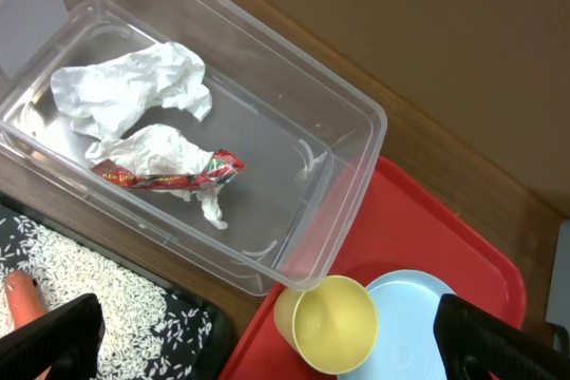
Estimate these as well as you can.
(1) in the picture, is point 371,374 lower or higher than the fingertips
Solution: Point 371,374 is lower in the picture.
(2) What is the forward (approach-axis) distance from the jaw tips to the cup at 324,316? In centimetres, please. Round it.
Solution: The approach depth from the fingertips to the cup at 324,316 is about 19 centimetres.
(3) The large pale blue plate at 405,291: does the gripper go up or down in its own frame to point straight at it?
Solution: In the gripper frame, pointing straight at the large pale blue plate at 405,291 requires the gripper to move down.
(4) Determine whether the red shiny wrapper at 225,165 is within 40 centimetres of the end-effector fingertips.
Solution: Yes.
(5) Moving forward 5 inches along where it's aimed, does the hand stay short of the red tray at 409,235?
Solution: Yes.
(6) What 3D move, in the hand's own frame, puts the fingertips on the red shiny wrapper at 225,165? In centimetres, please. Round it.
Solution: Using the gripper's own axes, the move from the fingertips to the red shiny wrapper at 225,165 is 4 centimetres to the left, 4 centimetres down and 21 centimetres forward.
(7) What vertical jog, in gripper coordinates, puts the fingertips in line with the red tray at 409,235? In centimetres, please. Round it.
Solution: In the gripper's own frame, the vertical correction needed to align with the red tray at 409,235 is 16 centimetres down.
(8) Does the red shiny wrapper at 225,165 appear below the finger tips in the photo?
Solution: No.
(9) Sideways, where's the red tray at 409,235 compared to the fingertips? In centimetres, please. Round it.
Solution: Relative to the jaws, the side-to-side position of the red tray at 409,235 is 17 centimetres to the right.
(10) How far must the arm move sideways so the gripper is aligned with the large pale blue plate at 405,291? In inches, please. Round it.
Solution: The left-right offset of the large pale blue plate at 405,291 with respect to the end effector is 6 inches to the right.
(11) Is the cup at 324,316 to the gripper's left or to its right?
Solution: The side of the gripper that the cup at 324,316 is on is the right.
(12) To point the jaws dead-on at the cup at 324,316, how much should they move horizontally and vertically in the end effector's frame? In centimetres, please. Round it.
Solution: The sideways and vertical offset from the gripper's axis to the cup at 324,316 is 5 centimetres to the right and 20 centimetres down.
